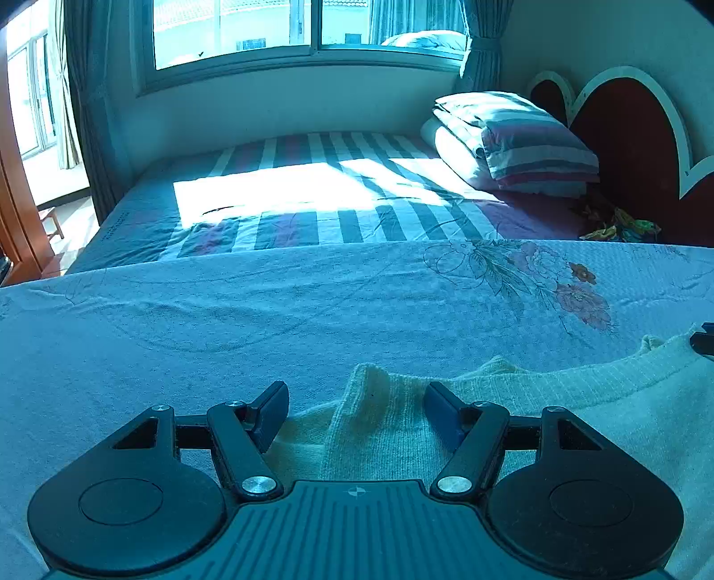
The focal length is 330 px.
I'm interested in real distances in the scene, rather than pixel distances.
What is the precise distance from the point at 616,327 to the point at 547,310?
66 mm

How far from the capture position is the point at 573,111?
3.541 ft

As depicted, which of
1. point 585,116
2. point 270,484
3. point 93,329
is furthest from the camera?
point 585,116

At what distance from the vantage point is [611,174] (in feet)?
3.196

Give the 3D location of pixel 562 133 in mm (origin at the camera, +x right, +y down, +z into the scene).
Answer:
(724, -620, 891)

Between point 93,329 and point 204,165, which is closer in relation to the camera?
point 93,329

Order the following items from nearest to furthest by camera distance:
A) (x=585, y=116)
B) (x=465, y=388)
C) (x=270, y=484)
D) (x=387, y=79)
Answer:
1. (x=270, y=484)
2. (x=465, y=388)
3. (x=585, y=116)
4. (x=387, y=79)

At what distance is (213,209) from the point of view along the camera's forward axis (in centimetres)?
84.3

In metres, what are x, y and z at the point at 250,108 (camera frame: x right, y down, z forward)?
(-0.490, -0.920, 1.276)

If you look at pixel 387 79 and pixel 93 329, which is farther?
pixel 387 79

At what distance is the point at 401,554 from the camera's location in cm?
4.4

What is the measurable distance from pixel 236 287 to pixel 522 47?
6.093 ft

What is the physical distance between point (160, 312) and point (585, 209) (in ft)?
4.226

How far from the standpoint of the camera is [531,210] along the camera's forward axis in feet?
3.075

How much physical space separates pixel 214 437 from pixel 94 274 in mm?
251

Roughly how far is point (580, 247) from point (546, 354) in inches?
6.98

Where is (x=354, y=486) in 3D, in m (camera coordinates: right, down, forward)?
(-0.001, 0.037, 0.063)

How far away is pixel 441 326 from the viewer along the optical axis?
0.647 ft

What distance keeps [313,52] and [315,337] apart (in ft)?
5.107

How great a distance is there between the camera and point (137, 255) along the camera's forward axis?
67.0 cm

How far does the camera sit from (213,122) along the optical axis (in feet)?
4.171

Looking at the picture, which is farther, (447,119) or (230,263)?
(447,119)

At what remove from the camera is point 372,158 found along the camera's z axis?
117.8 cm
